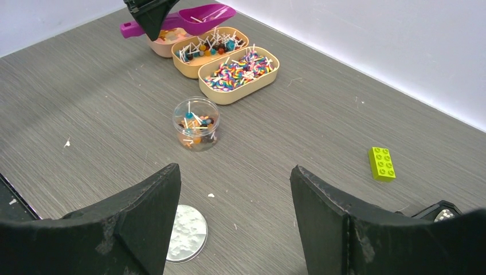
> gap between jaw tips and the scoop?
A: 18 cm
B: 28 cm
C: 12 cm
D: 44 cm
D
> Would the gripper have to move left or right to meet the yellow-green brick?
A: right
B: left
A
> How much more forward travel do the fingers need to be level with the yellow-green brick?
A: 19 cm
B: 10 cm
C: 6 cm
A
